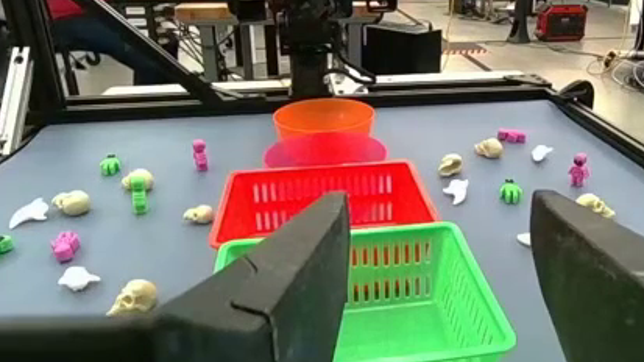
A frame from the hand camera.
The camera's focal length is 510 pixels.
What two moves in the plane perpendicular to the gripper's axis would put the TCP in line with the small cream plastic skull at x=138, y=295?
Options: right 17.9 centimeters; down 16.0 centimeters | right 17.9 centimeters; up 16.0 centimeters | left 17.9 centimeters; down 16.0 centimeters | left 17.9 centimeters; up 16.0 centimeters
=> left 17.9 centimeters; down 16.0 centimeters
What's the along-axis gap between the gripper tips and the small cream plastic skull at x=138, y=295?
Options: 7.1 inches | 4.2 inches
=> 7.1 inches
